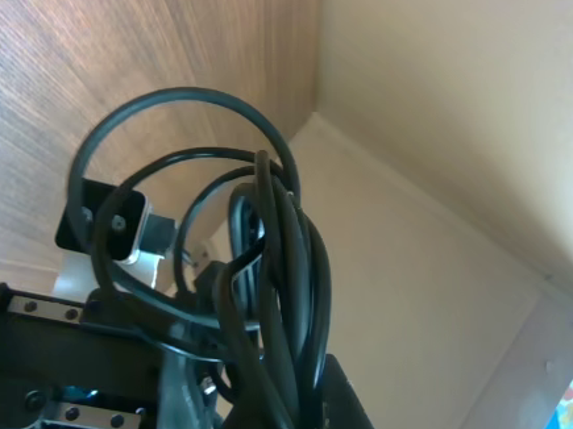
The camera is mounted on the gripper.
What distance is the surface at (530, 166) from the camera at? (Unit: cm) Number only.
63.2

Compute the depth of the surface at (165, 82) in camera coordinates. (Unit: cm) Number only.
44.3

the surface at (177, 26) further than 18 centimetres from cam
yes

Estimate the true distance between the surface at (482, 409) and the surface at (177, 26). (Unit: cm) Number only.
87.9

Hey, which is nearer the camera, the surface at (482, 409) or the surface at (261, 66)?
surface at (261, 66)

